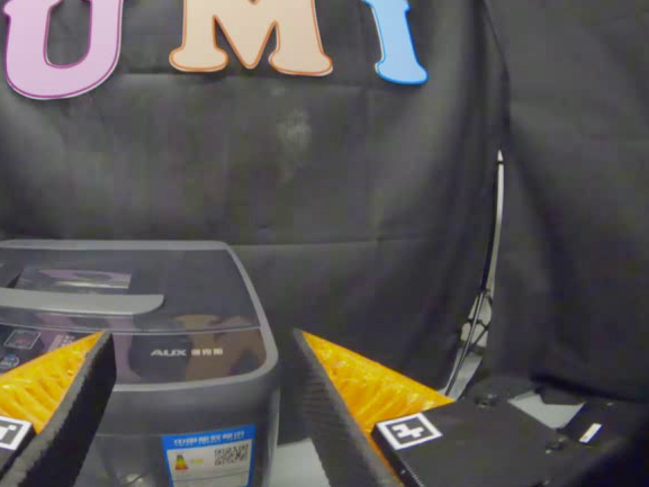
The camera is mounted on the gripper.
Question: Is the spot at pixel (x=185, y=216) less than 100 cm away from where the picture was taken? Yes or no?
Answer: yes

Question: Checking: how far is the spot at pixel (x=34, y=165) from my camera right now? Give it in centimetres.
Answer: 51.9

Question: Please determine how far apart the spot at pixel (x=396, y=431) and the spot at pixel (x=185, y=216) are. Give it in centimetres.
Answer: 62.8

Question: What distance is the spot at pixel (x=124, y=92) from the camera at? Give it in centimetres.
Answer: 53.9

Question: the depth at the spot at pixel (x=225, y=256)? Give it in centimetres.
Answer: 44.6

